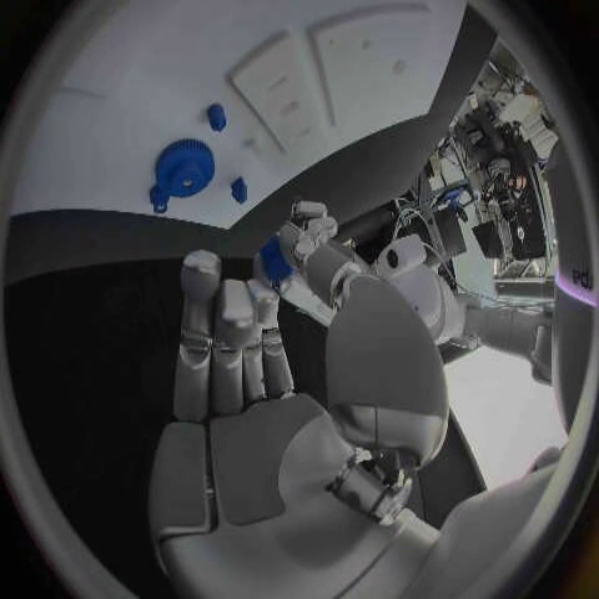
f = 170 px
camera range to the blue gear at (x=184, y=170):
0.117 meters
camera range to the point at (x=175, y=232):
0.236 meters
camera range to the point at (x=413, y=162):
0.294 meters
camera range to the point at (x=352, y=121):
0.159 meters
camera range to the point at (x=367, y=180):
0.339 meters
